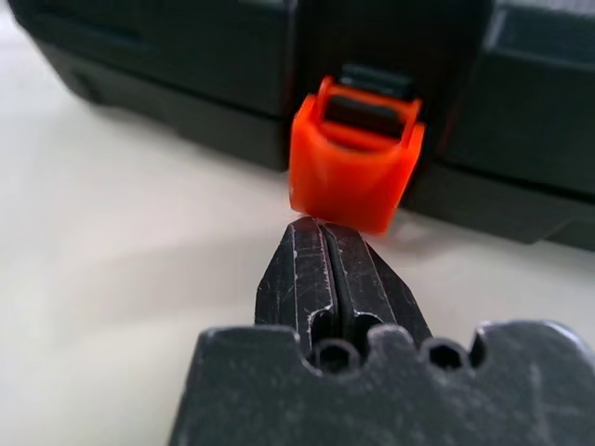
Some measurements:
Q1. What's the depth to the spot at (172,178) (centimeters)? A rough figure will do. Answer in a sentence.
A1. Relative to the camera, the spot at (172,178) sits at a depth of 11 centimeters.

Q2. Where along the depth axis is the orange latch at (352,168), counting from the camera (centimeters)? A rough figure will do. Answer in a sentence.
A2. The z-distance from the camera to the orange latch at (352,168) is 8 centimeters.

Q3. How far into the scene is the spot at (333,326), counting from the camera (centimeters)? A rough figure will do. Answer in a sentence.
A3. The camera sees the spot at (333,326) at a depth of 6 centimeters.

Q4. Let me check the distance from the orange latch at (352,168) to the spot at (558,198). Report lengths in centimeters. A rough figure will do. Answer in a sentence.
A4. The distance of the orange latch at (352,168) from the spot at (558,198) is about 5 centimeters.

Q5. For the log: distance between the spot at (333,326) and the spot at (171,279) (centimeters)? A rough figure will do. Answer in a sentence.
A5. The direct distance between the spot at (333,326) and the spot at (171,279) works out to 6 centimeters.

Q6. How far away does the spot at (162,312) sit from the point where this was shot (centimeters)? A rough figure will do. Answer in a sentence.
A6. In this image, the depth of the spot at (162,312) is roughly 10 centimeters.

